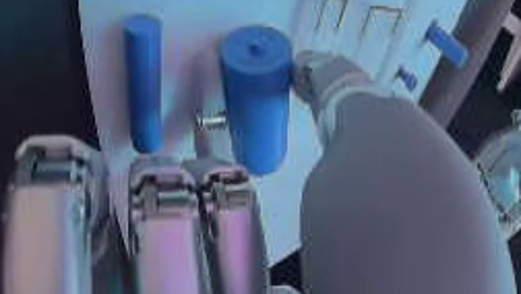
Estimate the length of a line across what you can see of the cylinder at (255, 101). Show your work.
Actual size ~ 3.1 cm
Endpoints: (224, 101), (288, 101)
Size in pixels = 288 - 224 = 64 px
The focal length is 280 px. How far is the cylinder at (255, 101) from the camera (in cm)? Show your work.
Depth = focal length * actual size / size in pixels = 280 * 3.1 / 64 = 13.6 cm
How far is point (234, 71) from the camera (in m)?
0.121
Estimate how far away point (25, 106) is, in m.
0.088
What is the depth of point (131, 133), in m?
0.117
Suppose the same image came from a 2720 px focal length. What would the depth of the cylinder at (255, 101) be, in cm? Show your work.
Depth = focal length * actual size / size in pixels = 2720 * 3.1 / 64 = 131.8 cm
